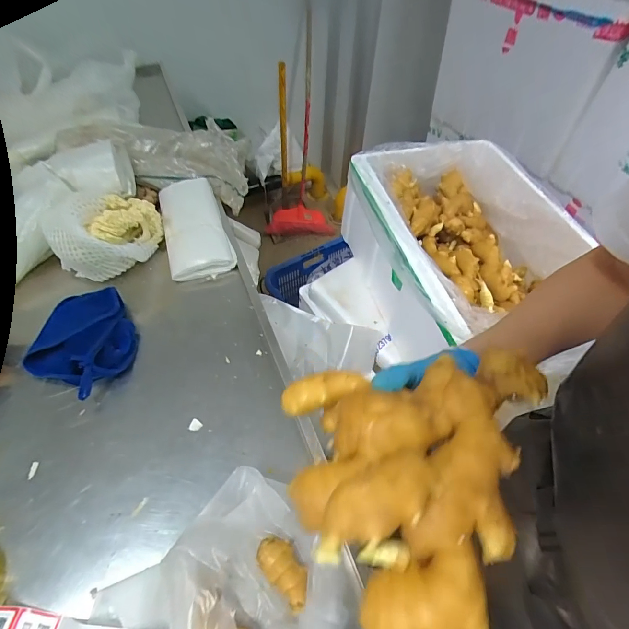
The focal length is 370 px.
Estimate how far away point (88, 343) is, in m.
0.631
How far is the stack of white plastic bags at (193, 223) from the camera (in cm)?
82.8
